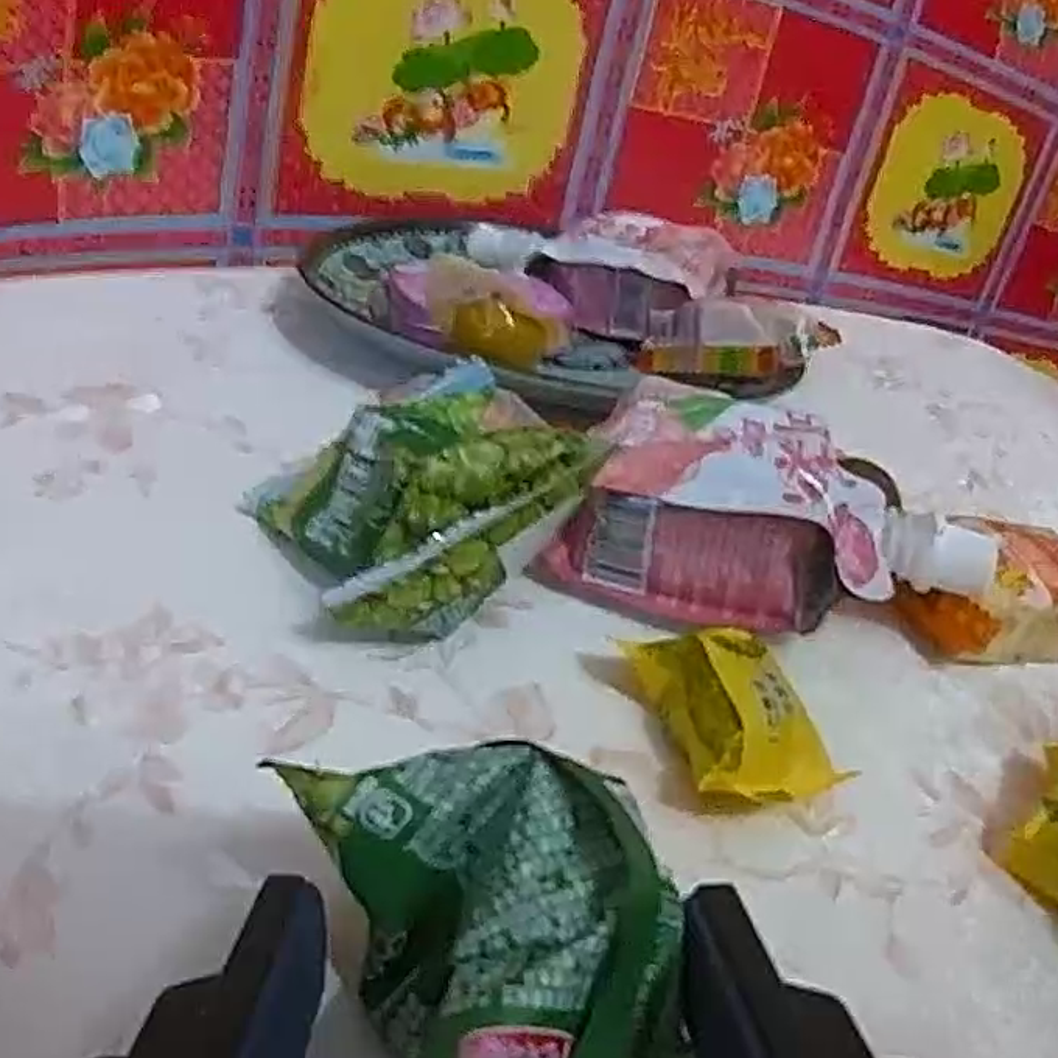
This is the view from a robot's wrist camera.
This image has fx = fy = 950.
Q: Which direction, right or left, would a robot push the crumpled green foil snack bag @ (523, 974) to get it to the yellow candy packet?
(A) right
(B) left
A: A
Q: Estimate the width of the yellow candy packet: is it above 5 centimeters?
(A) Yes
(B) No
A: B
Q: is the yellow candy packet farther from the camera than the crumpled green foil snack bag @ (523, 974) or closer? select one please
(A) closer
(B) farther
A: B
